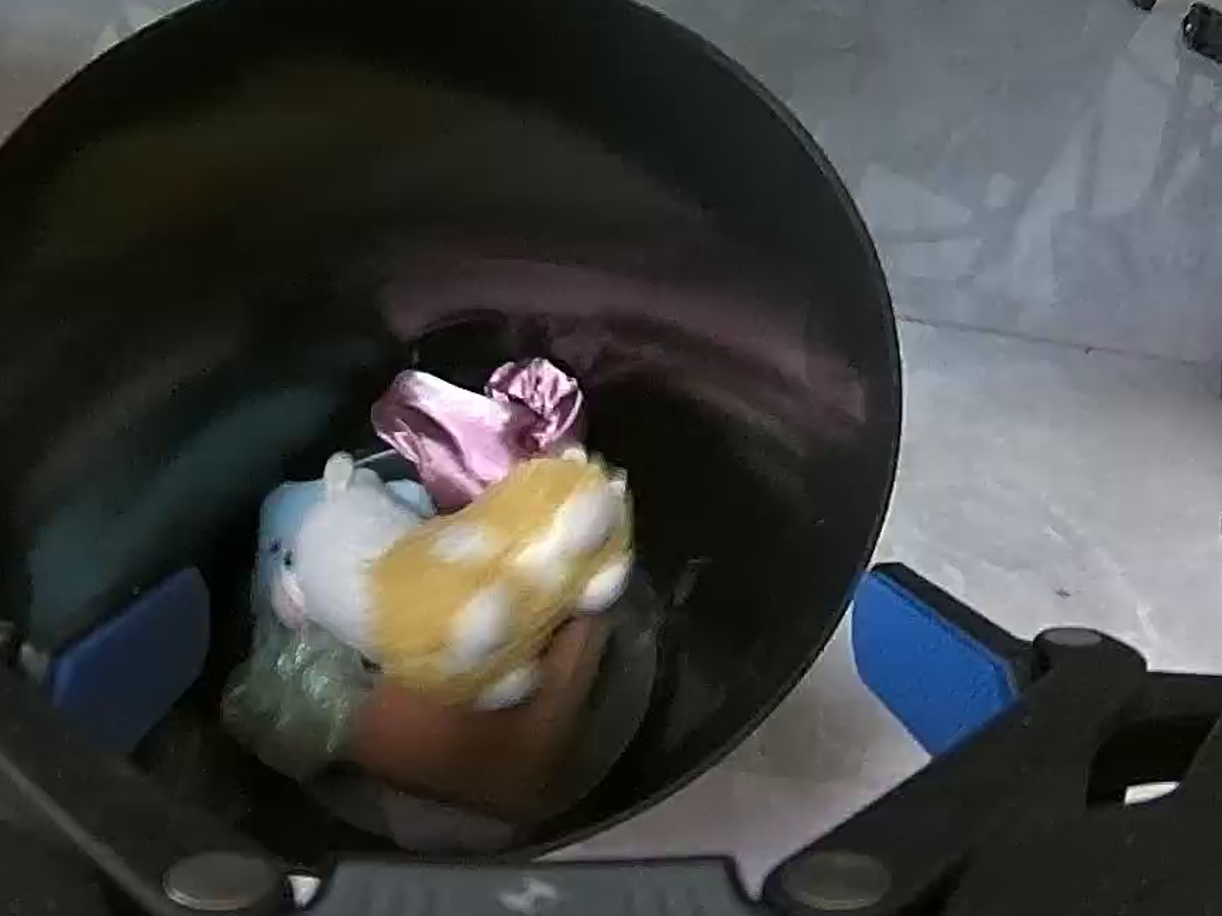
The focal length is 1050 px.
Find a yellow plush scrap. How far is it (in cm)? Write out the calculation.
Pixel: (472, 590)
Edges: (379, 666), (631, 514)
Size in pixels = √((631 − 379)² + (666 − 514)²) = 294 px
Actual size ≈ 10.0 cm
Depth = focal length × actual size ÷ size in pixels = 1050 × 10.0 ÷ 294 = 35.7 cm
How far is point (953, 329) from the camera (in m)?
0.532
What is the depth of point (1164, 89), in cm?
63.5
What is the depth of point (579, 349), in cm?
40.1
